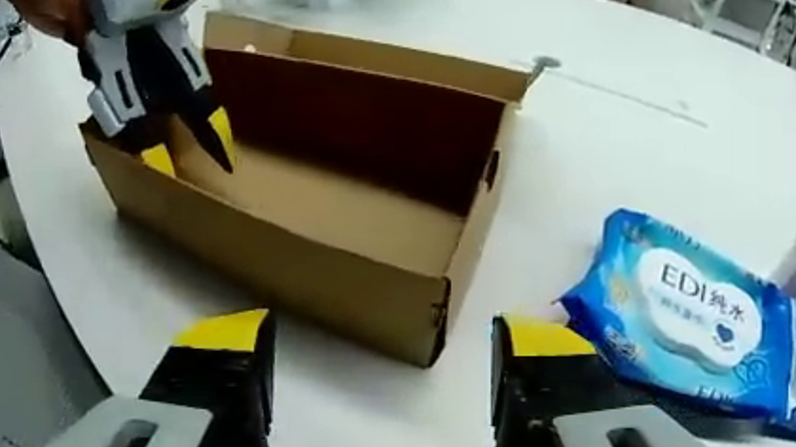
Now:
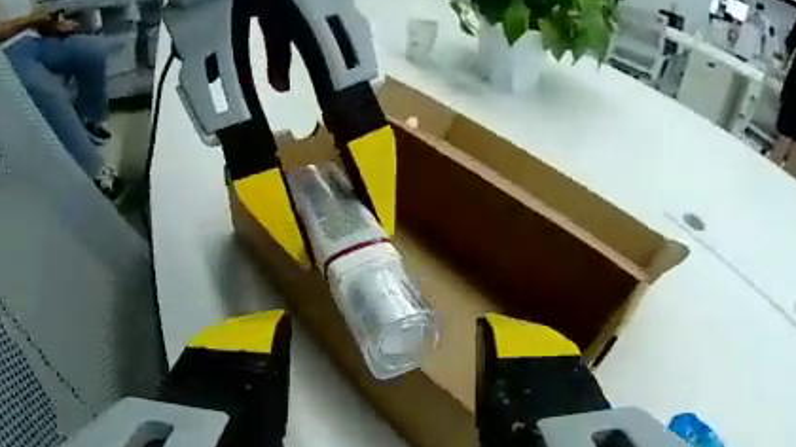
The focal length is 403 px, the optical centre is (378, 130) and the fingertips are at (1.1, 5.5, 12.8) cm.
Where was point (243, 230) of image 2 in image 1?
[125, 203]
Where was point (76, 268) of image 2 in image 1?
[0, 329]
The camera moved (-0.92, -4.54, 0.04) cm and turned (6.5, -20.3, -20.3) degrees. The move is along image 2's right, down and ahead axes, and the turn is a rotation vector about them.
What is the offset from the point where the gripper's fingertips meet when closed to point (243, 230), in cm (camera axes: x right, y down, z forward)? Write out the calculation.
In image 1: (125, 203)
Lens distortion: too large to triangulate
Depth ≈ 32.4 cm
Right of the camera ≈ -11.6 cm
Down from the camera ≈ 8.6 cm
From the fingertips = (right, down, depth) − fingertips = (-11.6, 8.6, 32.4) − (1.1, 5.5, 12.8) = (-12.7, 3.1, 19.6) cm
Would the fingertips close on that exact spot? no
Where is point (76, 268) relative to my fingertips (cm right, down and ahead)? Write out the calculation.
In image 1: (0, 329)
Lens distortion: too large to triangulate
Depth ≈ 21.1 cm
Right of the camera ≈ -21.2 cm
Down from the camera ≈ 9.7 cm
From the fingertips = (right, down, depth) − fingertips = (-21.2, 9.7, 21.1) − (1.1, 5.5, 12.8) = (-22.3, 4.2, 8.3) cm
Would the fingertips close on that exact spot? no
